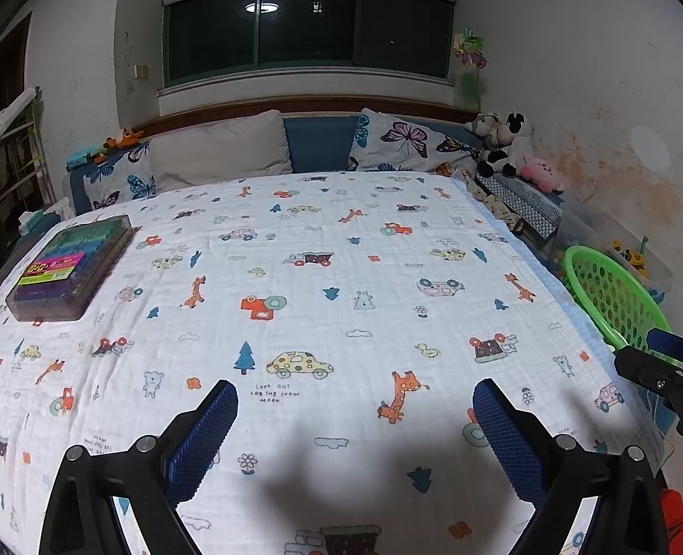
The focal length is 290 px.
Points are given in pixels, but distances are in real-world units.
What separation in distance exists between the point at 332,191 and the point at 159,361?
1.318ft

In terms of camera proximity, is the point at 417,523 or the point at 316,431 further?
the point at 316,431

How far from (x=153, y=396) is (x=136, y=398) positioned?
18mm

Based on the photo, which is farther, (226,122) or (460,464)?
(226,122)

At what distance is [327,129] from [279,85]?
2.672ft

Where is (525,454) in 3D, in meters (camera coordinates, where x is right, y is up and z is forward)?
(0.052, -0.049, 0.059)

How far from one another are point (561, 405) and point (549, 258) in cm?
93.5

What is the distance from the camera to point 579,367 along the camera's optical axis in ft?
0.70

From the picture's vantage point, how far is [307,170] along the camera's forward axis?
125.9cm

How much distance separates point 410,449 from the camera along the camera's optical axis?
17.0 centimetres

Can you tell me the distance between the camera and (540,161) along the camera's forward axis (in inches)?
40.43

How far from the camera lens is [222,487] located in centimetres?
14.2

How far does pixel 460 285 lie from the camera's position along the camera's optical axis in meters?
0.31

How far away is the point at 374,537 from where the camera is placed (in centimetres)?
12.2

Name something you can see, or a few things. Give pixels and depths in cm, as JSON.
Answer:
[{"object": "white cartoon-print cotton blanket", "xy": [307, 285], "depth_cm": 30.5}]

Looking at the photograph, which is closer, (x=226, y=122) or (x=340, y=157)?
(x=226, y=122)

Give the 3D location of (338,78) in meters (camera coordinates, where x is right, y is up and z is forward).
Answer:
(-0.031, 1.334, 1.632)

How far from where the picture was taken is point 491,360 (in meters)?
0.23
